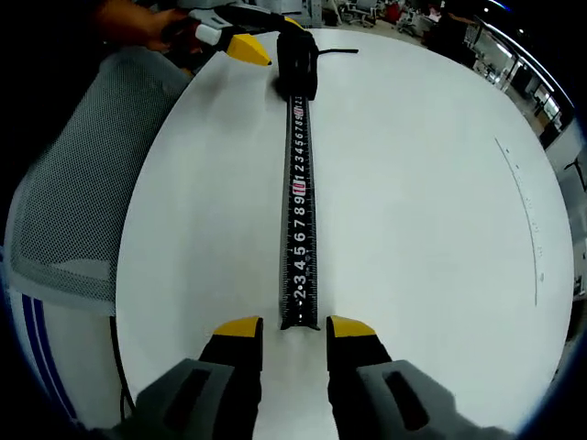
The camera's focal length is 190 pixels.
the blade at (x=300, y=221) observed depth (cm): 14
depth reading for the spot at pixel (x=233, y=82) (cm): 23
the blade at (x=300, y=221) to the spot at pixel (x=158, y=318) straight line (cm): 16
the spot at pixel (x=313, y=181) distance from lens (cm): 15
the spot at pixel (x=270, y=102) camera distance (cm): 20
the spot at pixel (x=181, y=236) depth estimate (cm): 15
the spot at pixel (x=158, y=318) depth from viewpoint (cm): 13
